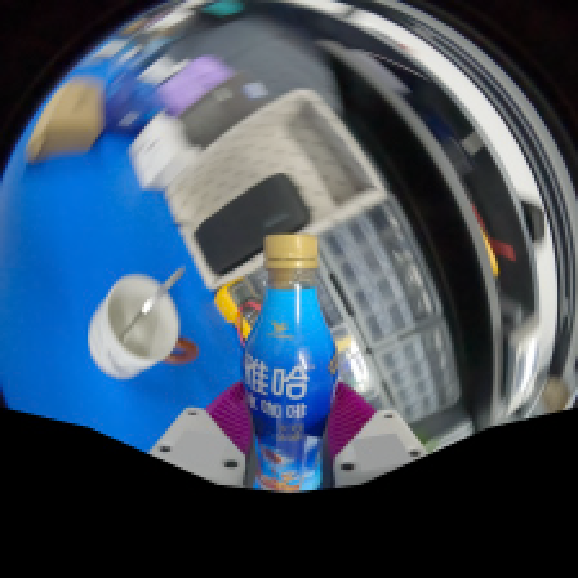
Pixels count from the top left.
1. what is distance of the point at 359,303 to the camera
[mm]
444 mm
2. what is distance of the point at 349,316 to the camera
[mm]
456 mm
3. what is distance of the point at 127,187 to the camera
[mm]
293 mm
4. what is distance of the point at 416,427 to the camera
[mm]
641 mm
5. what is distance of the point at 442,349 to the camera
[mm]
411 mm
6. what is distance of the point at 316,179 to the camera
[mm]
390 mm
